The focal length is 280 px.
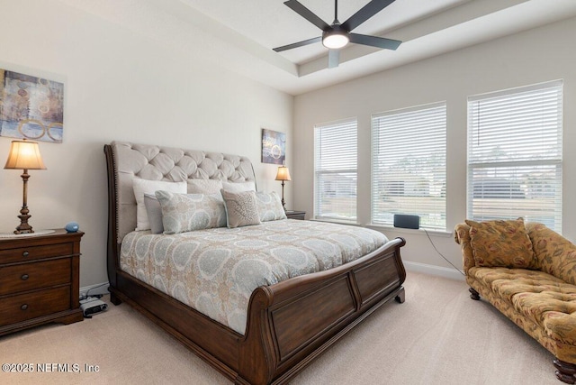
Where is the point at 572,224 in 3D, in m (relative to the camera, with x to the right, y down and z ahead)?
(2.93, 0.32, 2.84)

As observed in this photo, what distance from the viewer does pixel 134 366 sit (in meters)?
1.77

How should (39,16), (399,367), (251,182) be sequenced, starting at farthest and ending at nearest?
1. (251,182)
2. (39,16)
3. (399,367)

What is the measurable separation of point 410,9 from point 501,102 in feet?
5.04

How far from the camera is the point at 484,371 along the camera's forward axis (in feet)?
5.70

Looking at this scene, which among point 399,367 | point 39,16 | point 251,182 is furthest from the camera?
point 251,182

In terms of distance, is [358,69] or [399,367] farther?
[358,69]

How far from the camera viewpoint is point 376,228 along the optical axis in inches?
165

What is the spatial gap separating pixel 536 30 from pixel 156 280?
4.57m

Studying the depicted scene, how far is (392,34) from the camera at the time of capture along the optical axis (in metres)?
3.40

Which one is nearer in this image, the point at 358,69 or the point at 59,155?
the point at 59,155

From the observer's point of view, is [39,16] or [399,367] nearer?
[399,367]

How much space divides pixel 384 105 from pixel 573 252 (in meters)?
2.72

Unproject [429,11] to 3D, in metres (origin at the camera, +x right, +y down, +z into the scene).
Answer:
(1.55, -1.98, 3.03)

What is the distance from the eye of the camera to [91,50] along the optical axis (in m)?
2.87

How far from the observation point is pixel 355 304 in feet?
6.97

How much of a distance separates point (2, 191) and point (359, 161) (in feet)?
13.8

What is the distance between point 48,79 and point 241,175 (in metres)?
2.32

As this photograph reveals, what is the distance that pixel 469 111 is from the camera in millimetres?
3475

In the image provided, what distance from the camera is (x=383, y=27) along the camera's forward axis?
3.36 metres

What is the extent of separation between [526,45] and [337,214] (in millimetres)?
3185

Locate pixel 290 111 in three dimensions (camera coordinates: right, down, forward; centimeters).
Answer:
(4, -154, 526)

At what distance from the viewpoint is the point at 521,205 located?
3.15 m
